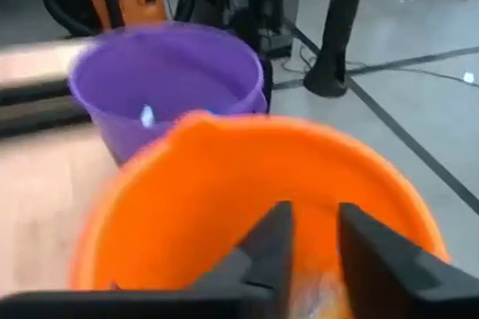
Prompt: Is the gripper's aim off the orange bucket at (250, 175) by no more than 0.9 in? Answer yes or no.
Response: no

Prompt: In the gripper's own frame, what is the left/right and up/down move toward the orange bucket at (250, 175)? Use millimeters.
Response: You'd move 34 mm left and 39 mm down.

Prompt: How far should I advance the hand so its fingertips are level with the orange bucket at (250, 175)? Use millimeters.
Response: I'd say 117 mm.

